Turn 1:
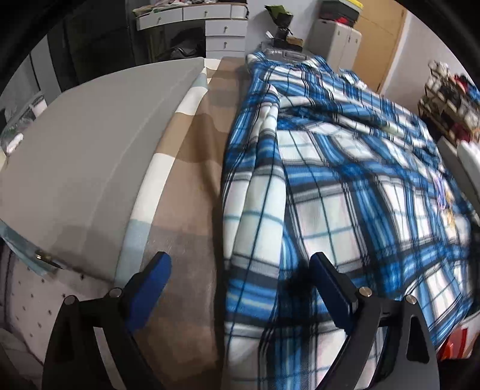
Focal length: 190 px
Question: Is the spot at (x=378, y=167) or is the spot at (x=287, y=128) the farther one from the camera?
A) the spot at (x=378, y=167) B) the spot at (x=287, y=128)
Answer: B)

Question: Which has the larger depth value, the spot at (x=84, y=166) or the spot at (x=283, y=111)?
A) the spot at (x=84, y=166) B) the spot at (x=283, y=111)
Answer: B)

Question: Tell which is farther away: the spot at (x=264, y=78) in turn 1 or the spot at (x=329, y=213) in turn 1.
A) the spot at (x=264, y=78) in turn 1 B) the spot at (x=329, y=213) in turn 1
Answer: A)

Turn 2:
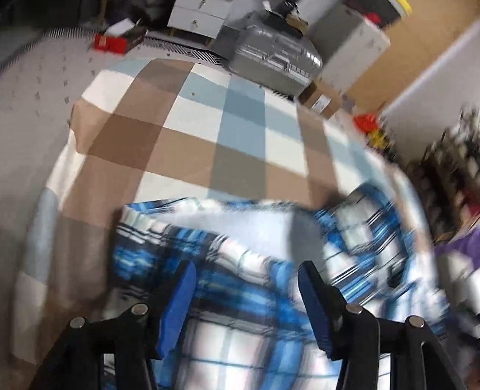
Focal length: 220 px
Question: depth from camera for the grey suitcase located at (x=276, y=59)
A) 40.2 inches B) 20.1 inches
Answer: A)

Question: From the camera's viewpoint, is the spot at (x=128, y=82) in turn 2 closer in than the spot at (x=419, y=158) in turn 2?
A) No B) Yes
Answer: B)

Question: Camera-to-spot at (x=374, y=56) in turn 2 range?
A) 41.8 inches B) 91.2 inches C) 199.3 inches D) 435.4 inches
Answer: A)

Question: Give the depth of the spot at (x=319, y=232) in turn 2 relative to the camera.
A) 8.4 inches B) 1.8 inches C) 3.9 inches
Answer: A)

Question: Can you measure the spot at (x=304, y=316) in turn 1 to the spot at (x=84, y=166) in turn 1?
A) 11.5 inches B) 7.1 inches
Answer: B)

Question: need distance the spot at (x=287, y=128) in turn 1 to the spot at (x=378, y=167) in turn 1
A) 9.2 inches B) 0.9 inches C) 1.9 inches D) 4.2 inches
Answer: D)

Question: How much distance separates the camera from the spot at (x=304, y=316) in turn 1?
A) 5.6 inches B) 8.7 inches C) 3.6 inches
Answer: C)

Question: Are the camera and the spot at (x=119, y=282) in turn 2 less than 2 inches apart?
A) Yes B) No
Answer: B)

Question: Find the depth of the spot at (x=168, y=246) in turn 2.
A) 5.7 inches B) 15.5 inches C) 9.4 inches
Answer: A)

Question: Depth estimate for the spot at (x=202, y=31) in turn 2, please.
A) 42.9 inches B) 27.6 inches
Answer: A)

